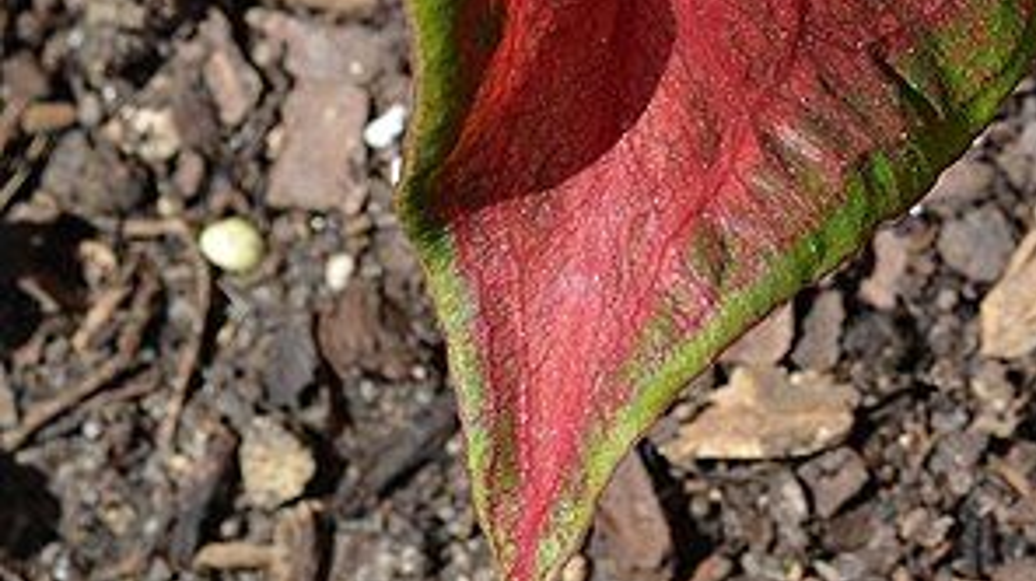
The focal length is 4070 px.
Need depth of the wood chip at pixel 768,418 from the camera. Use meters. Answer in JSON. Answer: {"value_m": 0.528}
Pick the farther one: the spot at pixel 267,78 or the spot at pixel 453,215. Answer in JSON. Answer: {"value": "spot at pixel 267,78"}
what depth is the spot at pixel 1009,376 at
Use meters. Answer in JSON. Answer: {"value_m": 0.528}
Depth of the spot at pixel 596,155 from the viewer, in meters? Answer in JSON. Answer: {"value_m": 0.399}
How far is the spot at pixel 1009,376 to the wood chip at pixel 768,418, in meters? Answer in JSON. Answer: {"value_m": 0.032}
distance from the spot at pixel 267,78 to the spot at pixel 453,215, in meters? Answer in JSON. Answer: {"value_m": 0.177}
